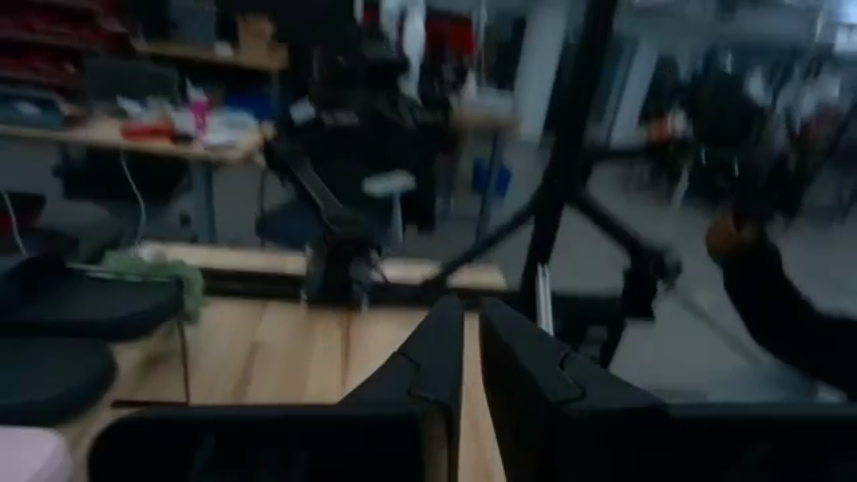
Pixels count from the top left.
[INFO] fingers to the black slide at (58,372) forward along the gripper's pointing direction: 17.7 cm
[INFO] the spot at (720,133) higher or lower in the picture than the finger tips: Higher
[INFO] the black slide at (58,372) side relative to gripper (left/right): Left
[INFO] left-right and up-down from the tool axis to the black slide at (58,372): Left by 29.6 cm, down by 14.9 cm
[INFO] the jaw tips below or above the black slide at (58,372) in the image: Above
